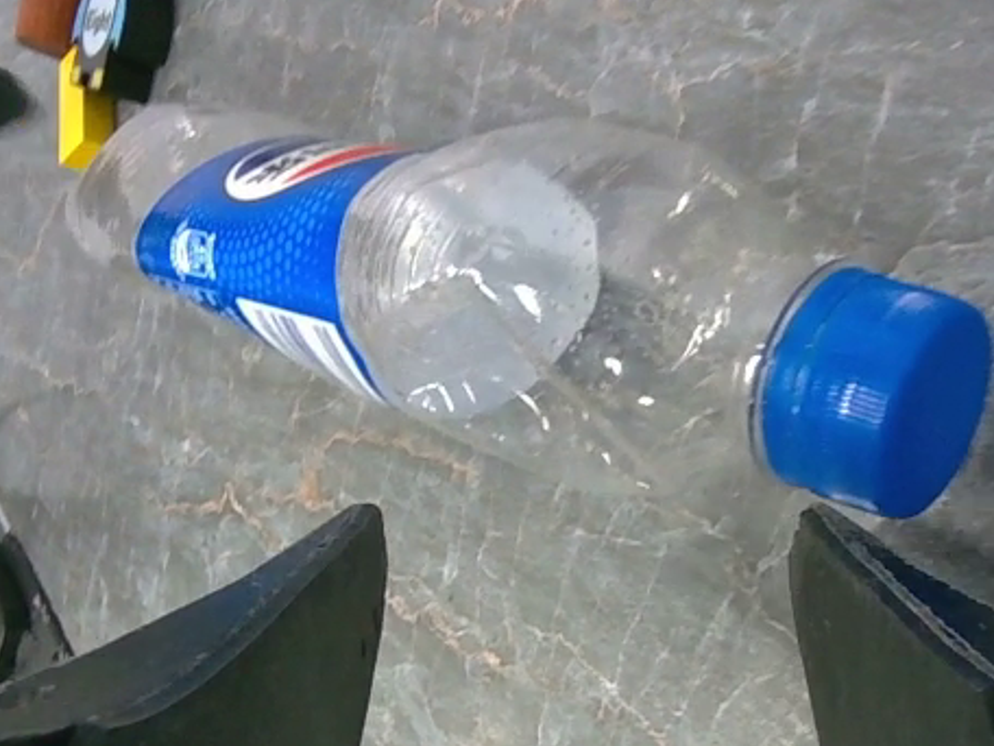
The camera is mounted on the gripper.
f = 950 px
### How far in front of the tool tip does the bottle at (541,280) sit along the gripper's pointing direction, ignoring sideways offset? Give it in centimetres.
roughly 1.5 cm

### The distance from the gripper fingertips to the blue cap at (881,358) is what? Give it in centimetres.
roughly 5.8 cm

### Is the gripper's aim off the bottle at (541,280) by no more than 5 cm? Write 1 for yes and 0 for no.
1

